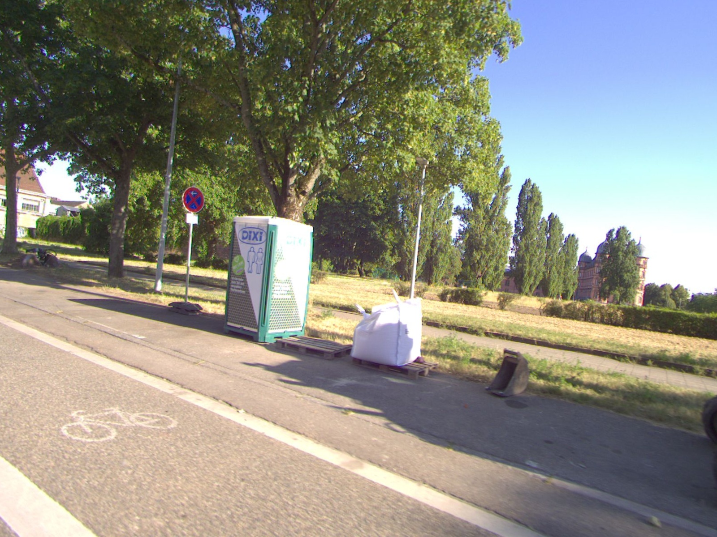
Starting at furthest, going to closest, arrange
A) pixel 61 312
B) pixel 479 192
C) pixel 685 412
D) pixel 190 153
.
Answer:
pixel 190 153 > pixel 479 192 > pixel 61 312 > pixel 685 412

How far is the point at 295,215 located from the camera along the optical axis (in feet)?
37.0

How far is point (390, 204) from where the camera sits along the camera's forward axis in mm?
56135

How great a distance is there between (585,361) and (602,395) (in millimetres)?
2984

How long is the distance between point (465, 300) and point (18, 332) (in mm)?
15621

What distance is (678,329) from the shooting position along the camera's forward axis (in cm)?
1463

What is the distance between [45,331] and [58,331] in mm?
197

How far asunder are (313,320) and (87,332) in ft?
14.5

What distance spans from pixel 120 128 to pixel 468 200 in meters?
69.8

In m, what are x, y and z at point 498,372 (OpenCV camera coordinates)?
(2.31, 1.66, 7.12)

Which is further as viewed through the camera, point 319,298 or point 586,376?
point 319,298

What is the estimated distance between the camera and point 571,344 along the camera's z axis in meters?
10.6

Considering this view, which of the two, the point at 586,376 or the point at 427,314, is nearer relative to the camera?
the point at 586,376

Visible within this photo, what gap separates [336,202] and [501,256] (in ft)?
113

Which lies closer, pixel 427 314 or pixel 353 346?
pixel 353 346

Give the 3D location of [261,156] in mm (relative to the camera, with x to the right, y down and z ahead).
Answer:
(-2427, -2694, 11376)

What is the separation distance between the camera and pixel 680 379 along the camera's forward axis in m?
8.19

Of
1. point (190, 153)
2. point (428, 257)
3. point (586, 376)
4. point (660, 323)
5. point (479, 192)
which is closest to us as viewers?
point (586, 376)

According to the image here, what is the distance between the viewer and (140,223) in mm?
30526

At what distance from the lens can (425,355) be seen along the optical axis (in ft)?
26.6

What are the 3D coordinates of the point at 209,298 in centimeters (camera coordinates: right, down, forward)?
(-441, 85, 1345)

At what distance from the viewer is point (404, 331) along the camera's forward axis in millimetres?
6816

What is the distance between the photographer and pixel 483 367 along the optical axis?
7436 millimetres
